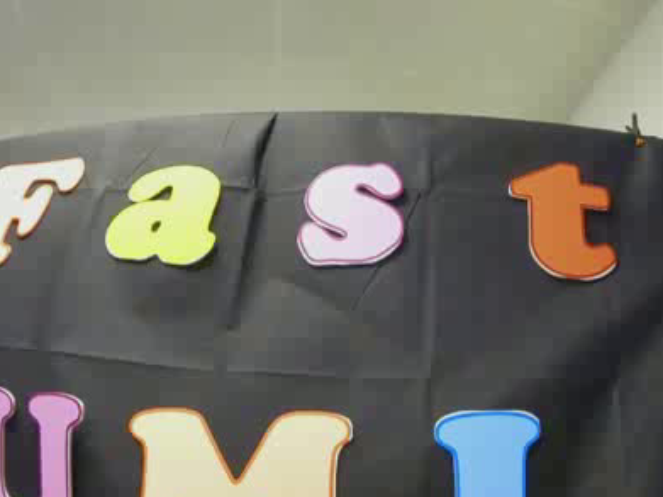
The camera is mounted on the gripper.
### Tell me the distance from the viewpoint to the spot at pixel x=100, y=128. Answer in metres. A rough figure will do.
1.3 metres

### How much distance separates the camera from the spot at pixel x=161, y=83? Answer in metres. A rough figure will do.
3.2 metres

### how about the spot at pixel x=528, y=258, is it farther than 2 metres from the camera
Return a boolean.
false

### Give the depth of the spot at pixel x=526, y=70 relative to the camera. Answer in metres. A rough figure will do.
2.7 metres

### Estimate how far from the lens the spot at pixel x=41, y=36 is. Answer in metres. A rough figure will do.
2.7 metres

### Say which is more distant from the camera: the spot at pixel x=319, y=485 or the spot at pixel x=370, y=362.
the spot at pixel x=370, y=362

